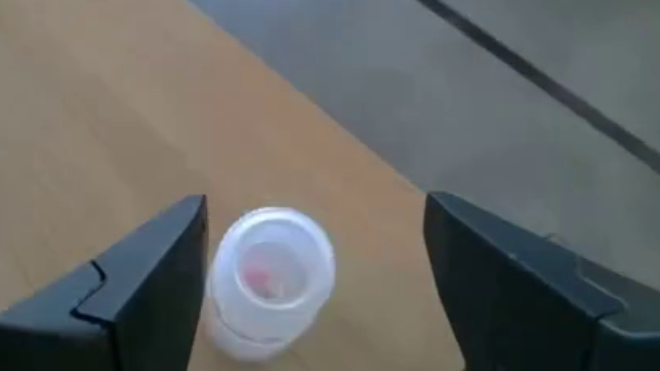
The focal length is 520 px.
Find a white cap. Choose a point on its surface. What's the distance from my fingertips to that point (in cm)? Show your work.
Where the fingertips would meet: at (327, 214), depth: about 10.9 cm
White cap: at (273, 267), depth: about 14.0 cm
Forward = object depth - fingertip depth = 14.0 - 10.9 = 3.1 cm
Right of the fingertips: about -1.1 cm
Down from the fingertips: about 2.0 cm
Distance = sqrt(forward^2 + right^2 + down^2) = sqrt(3.1^2 + (-1.1)^2 + 2.0^2) = 3.8 cm
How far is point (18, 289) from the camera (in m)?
0.178
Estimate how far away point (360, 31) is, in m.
1.624
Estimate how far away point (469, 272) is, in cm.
8.7
